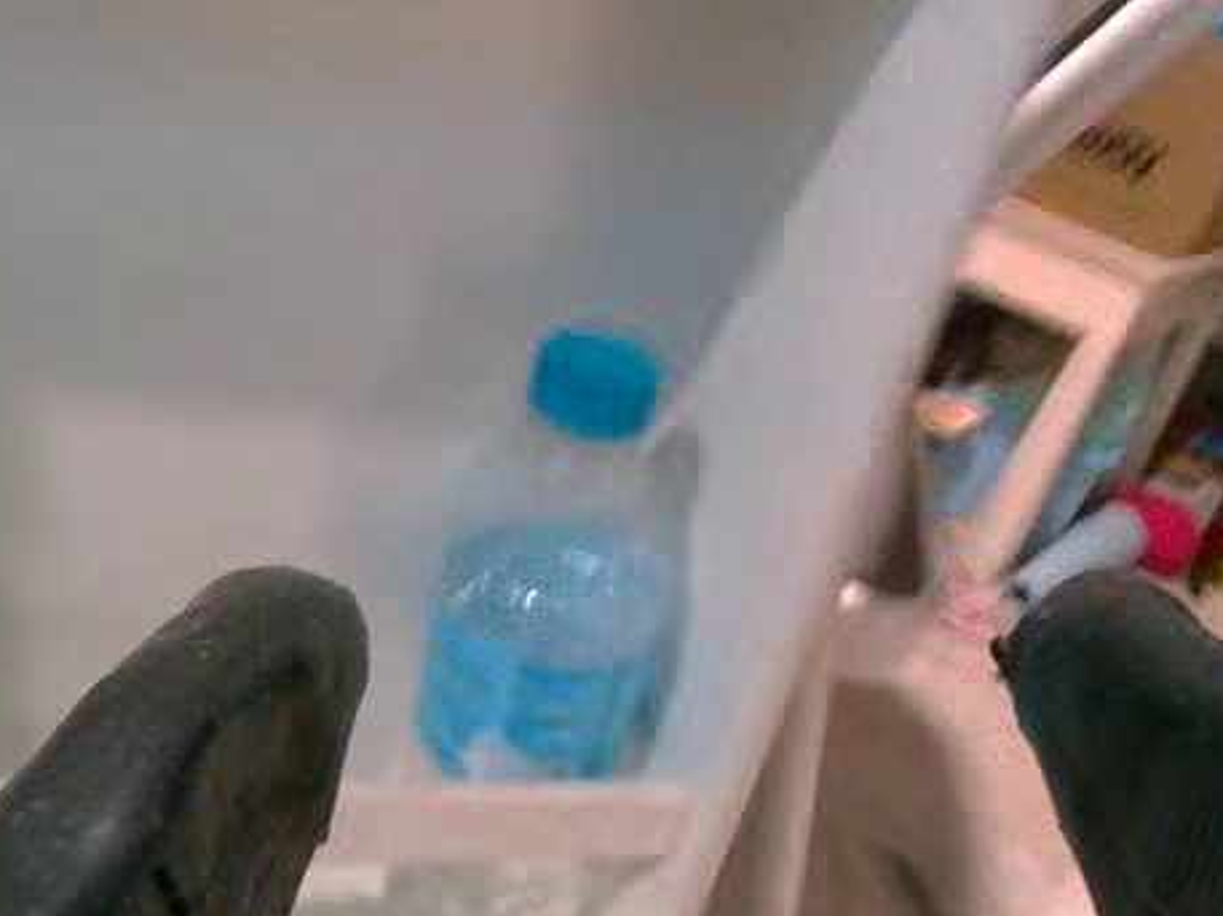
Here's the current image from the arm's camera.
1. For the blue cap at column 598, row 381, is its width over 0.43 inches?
Yes
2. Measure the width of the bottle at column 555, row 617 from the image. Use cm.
Roughly 5.4 centimetres
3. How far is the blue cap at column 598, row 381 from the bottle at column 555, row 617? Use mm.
Roughly 53 millimetres
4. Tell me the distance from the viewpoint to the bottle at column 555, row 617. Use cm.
Roughly 23.9 centimetres
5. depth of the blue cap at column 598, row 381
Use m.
Roughly 0.221 metres
